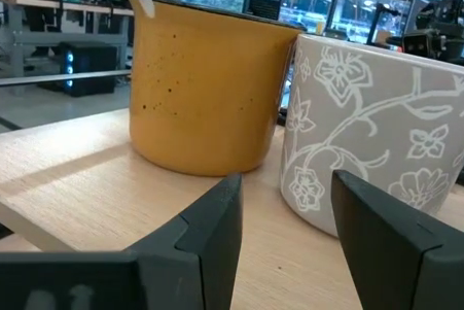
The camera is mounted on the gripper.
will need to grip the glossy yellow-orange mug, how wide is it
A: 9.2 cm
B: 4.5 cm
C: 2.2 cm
A
